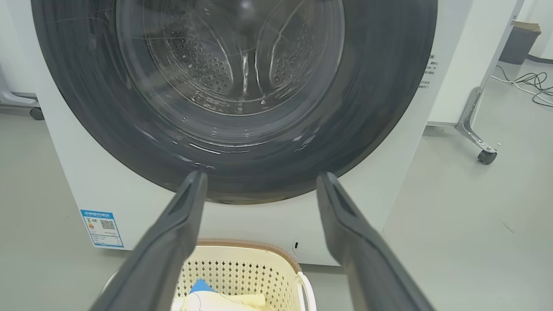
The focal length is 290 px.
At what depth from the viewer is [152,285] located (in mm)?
67

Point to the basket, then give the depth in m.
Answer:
[243, 273], 0.525 m

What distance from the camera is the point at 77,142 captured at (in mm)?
439

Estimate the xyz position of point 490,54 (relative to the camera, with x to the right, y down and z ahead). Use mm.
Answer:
(756, -360, 1018)

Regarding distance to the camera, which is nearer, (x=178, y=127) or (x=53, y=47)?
(x=53, y=47)

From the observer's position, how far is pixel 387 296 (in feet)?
0.214

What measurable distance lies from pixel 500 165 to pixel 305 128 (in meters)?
1.001

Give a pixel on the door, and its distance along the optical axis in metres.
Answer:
(238, 51), 0.407 metres

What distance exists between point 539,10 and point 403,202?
2.989 m

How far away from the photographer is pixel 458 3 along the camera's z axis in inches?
13.20

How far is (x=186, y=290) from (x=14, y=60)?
1.120 metres

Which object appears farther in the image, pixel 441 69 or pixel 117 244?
pixel 117 244

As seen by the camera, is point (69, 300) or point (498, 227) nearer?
point (69, 300)

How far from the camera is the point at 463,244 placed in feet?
2.443

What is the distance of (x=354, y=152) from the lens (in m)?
0.405

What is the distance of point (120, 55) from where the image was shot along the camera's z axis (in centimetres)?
36.7

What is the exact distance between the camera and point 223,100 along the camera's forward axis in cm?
44.1

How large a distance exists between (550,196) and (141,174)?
1194mm

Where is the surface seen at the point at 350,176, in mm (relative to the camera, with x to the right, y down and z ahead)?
(120, 34, 480)
